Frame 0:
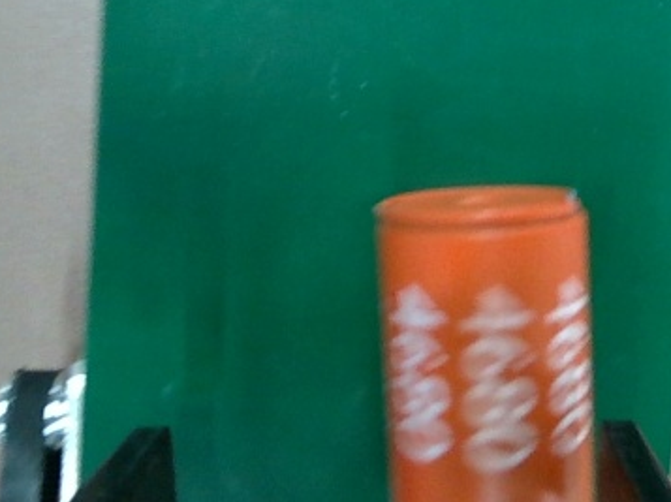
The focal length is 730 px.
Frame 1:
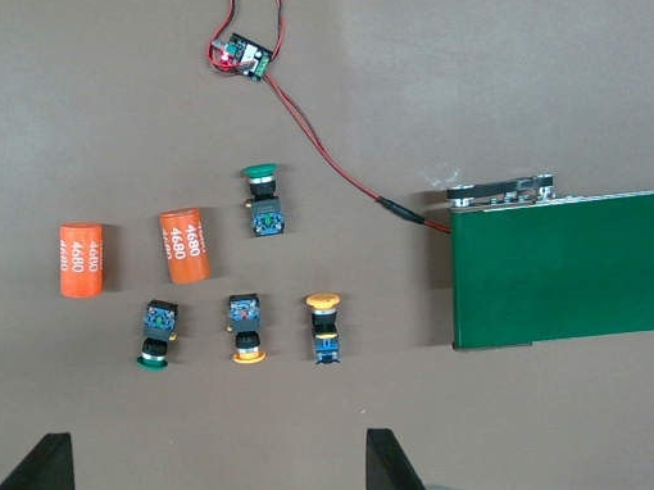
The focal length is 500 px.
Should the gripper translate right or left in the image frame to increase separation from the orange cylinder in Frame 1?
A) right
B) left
A
